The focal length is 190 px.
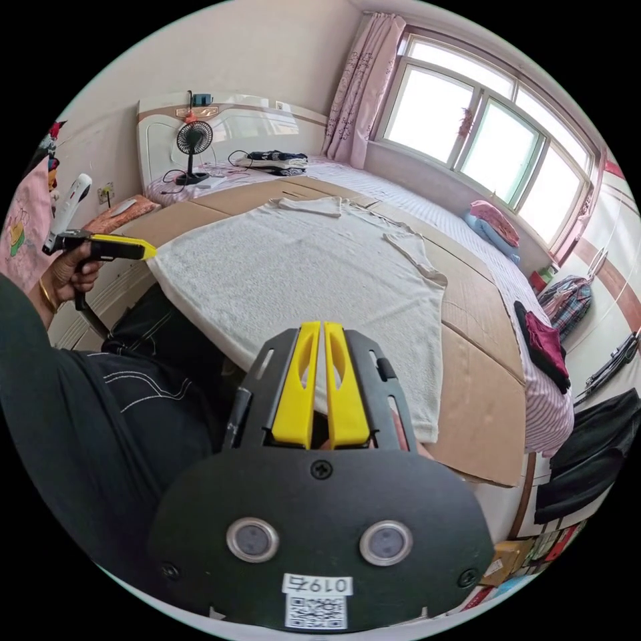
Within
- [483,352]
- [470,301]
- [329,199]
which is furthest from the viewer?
[329,199]

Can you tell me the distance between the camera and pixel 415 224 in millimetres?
1012

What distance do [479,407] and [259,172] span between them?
6.316ft

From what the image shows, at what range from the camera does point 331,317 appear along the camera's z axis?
39.2 centimetres

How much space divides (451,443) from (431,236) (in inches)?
44.33

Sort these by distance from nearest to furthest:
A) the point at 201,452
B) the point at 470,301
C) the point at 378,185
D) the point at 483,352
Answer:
the point at 201,452 → the point at 483,352 → the point at 470,301 → the point at 378,185

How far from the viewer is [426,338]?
411mm

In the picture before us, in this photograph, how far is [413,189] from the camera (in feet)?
7.623

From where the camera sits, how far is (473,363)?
410 millimetres

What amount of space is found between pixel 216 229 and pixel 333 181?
1.408 metres

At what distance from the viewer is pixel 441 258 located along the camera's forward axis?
0.781m

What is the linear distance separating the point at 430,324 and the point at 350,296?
0.737 ft

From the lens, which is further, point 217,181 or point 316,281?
point 217,181

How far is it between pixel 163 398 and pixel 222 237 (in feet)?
1.534

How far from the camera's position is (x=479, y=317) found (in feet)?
1.812

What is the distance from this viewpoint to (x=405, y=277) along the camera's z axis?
0.556m

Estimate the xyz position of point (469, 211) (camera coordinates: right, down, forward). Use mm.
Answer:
(2121, -1651, 1890)

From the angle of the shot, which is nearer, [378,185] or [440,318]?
[440,318]

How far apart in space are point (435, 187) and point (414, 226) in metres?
2.257

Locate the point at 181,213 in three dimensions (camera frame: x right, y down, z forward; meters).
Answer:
(-0.597, -0.483, 0.582)

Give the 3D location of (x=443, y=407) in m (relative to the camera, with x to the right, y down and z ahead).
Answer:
(0.251, 0.167, 0.321)

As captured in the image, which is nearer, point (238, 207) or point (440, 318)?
point (440, 318)

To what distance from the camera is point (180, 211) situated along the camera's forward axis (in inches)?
23.38
